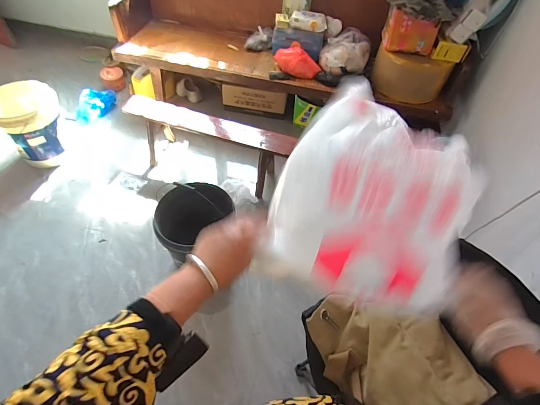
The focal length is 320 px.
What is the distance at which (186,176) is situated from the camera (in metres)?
2.055

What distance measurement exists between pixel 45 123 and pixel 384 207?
6.282 ft

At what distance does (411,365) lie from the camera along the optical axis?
78.0 cm

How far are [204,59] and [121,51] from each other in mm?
497

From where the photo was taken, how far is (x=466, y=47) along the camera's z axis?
160.3 centimetres

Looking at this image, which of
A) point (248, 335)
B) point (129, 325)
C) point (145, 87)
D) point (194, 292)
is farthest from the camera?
point (145, 87)

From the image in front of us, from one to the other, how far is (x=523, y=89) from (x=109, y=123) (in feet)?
7.326

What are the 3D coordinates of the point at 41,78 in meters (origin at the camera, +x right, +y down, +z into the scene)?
(-1.677, -0.908, 2.312)

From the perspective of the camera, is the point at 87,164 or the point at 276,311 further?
the point at 87,164

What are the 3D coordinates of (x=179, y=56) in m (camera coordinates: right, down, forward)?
(-0.546, -0.882, 1.904)

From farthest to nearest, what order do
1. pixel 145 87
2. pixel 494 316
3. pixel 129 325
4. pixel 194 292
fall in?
pixel 145 87
pixel 494 316
pixel 194 292
pixel 129 325

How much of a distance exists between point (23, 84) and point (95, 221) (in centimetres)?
77.2

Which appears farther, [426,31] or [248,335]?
[426,31]

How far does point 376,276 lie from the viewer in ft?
1.179

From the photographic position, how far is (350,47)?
69.95 inches

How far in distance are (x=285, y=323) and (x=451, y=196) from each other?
3.768 ft

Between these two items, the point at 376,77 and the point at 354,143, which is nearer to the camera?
the point at 354,143

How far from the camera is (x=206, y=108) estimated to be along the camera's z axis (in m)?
2.273

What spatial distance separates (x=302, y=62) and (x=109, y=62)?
58.15 inches

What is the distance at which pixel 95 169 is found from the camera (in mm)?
1729

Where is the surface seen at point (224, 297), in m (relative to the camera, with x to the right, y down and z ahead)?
(-0.187, 0.388, 1.283)

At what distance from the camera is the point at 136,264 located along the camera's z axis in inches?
59.35

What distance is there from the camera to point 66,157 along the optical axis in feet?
5.735
